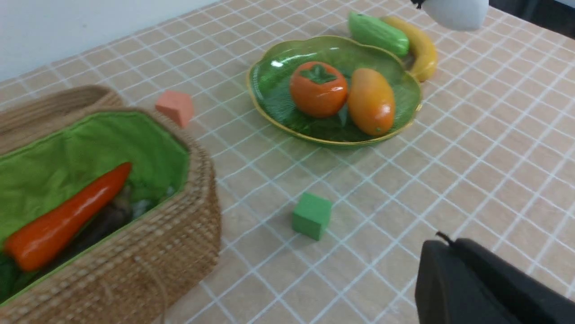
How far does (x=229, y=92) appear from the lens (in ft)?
2.192

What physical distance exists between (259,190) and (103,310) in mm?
244

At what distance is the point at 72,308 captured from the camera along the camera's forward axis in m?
0.297

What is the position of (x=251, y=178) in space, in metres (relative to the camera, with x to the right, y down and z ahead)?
(-0.051, 0.016, 0.537)

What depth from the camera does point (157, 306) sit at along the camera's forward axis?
381 mm

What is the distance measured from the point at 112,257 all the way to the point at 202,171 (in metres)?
0.100

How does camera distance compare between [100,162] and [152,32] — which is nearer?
[100,162]

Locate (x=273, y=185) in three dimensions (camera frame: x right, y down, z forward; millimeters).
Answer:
(-22, 24, 531)

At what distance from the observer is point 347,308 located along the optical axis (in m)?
0.419

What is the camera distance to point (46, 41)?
2.181ft

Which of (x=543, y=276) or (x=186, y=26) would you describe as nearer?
(x=543, y=276)

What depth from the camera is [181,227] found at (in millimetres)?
340

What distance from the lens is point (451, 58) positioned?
2.571ft

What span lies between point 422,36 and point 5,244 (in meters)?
0.657

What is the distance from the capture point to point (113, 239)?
0.312 meters

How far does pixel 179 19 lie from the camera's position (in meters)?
0.831

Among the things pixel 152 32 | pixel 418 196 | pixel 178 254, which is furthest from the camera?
pixel 152 32

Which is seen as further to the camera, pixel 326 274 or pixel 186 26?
pixel 186 26

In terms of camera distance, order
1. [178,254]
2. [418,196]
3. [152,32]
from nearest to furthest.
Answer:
[178,254], [418,196], [152,32]

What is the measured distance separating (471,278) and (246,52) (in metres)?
0.719

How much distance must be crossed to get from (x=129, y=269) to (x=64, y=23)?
0.532 metres

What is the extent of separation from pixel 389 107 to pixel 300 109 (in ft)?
0.432

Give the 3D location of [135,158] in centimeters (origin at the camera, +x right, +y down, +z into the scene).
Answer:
(-16.8, -1.0, 44.0)
